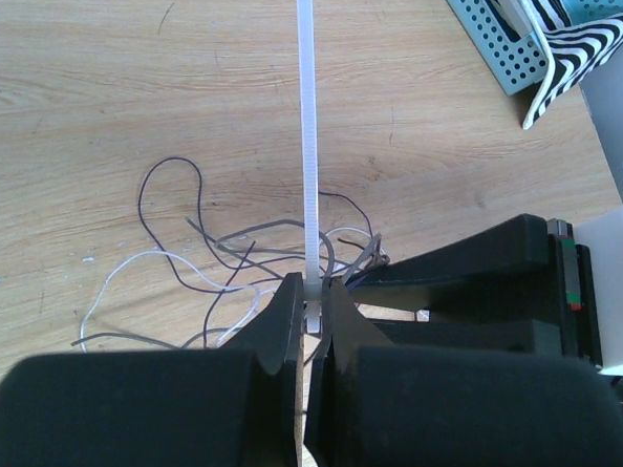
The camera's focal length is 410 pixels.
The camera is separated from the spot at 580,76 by 61.6 cm.
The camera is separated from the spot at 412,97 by 51.7 cm.
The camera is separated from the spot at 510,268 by 16.8 cm.
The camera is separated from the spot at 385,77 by 50.7 cm.
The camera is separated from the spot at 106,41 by 37.8 cm.
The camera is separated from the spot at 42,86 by 34.9 cm.
